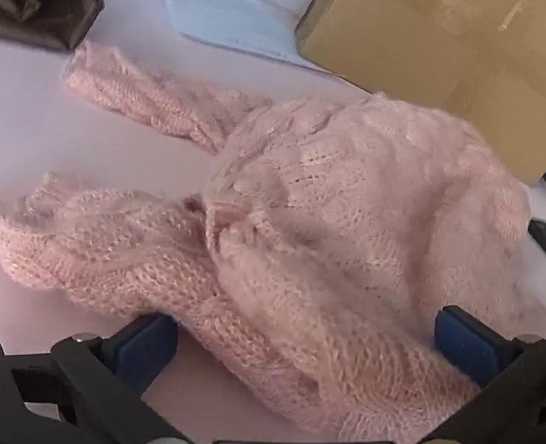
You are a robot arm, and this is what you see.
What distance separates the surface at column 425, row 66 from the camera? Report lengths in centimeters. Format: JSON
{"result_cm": 52.9}
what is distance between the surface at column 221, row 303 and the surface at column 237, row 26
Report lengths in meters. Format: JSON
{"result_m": 0.435}
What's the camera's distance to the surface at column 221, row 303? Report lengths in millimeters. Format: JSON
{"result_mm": 144}
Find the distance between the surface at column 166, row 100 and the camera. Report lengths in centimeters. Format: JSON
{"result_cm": 26.1}
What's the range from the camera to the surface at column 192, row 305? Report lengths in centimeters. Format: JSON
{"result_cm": 14.1}
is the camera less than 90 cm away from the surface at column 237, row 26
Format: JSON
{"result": true}
